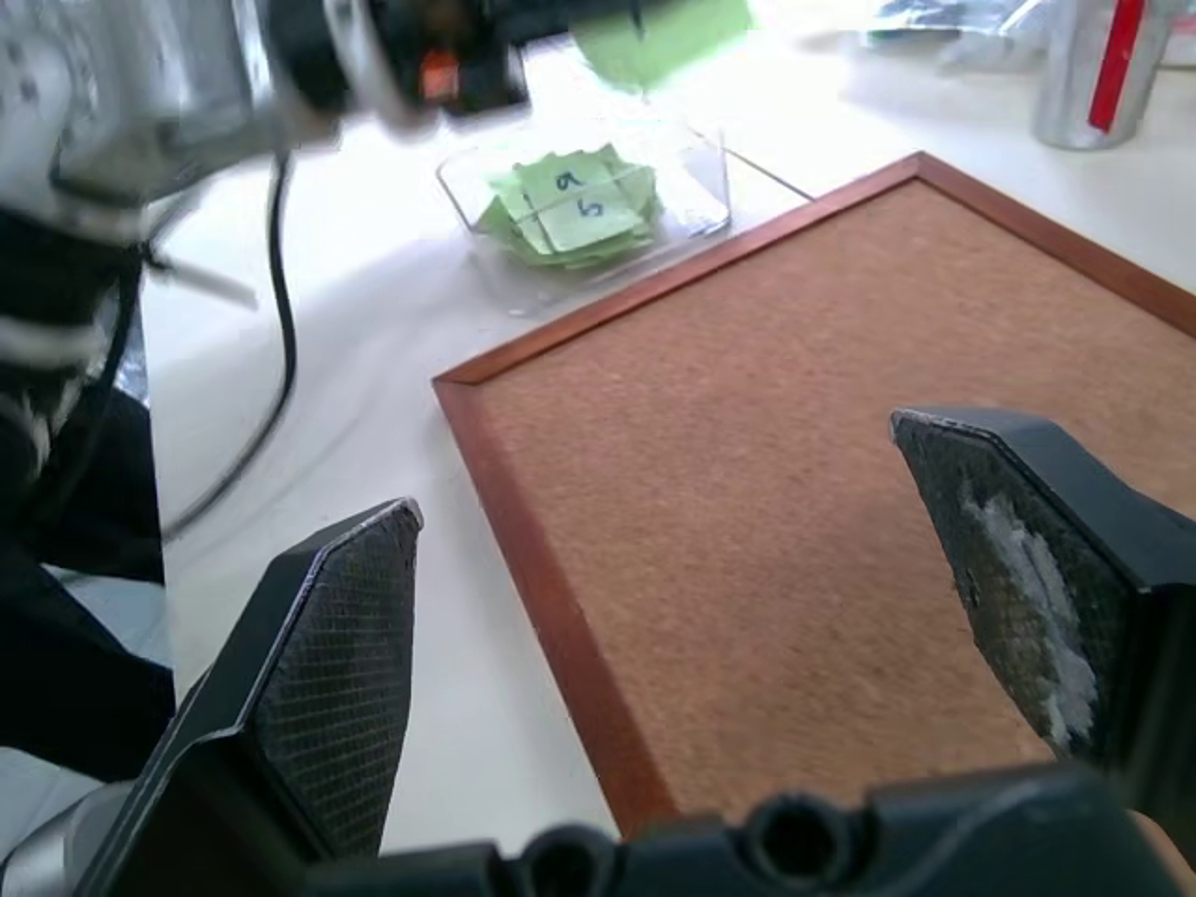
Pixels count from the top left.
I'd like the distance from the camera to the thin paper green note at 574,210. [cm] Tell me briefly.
It's about 41.0 centimeters away.
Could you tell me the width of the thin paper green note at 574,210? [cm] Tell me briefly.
roughly 10.4 centimeters
